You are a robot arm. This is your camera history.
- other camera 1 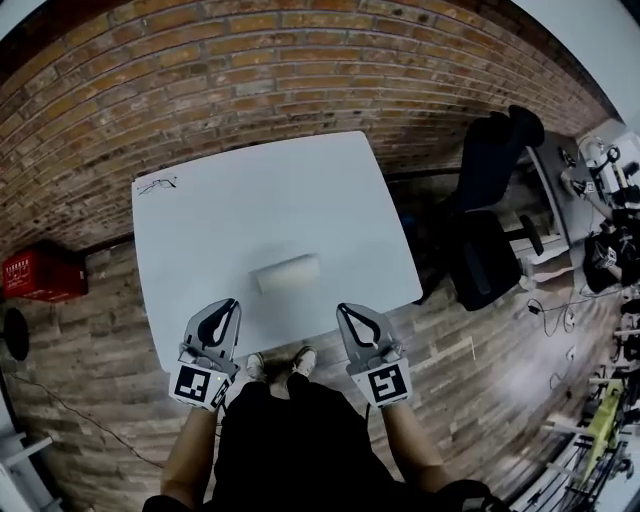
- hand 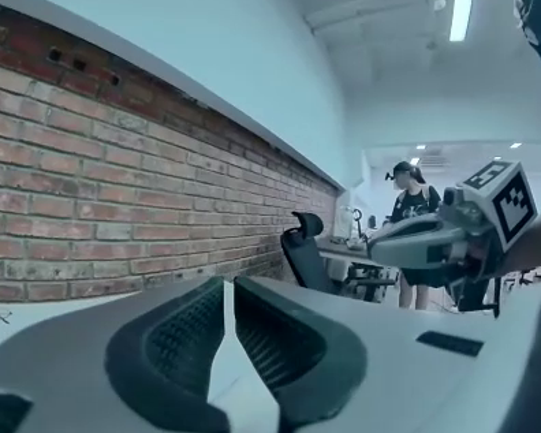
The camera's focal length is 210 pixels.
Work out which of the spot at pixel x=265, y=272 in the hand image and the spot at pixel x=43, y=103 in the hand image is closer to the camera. spot at pixel x=43, y=103 in the hand image
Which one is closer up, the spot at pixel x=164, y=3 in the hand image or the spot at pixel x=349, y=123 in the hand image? spot at pixel x=164, y=3 in the hand image
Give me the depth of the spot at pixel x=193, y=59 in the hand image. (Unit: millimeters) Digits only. 504
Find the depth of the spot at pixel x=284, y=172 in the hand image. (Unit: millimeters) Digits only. 1422
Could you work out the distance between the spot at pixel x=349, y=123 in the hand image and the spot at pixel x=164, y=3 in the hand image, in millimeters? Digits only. 2809
